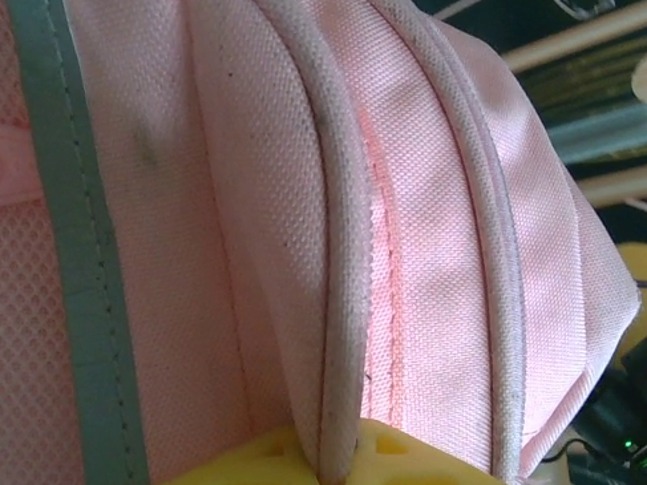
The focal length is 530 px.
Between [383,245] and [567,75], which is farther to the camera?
[567,75]

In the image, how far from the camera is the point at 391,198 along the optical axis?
102 millimetres

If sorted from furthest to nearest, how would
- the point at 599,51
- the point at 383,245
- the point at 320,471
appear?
the point at 599,51
the point at 383,245
the point at 320,471

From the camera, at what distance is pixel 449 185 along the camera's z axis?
10.7 centimetres

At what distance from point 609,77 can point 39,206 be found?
2.368 feet

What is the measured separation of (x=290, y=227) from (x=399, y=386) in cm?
4.4

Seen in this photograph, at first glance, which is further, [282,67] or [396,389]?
[396,389]

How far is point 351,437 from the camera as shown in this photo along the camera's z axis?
0.074 m

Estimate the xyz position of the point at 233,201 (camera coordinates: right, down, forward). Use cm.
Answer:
(-1.5, -0.7, 8.8)

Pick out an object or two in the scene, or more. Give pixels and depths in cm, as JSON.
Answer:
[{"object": "bag", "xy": [451, 205], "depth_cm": 10.8}]

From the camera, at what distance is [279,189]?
0.262 feet

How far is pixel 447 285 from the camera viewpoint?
0.108 metres

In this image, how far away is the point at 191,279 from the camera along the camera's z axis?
9.3 cm

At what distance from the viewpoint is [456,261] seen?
0.356 ft

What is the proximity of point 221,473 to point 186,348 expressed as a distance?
27mm

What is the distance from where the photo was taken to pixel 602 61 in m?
0.617

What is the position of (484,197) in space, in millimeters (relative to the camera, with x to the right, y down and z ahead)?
(33, -9, 108)

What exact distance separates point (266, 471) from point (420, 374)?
0.044m
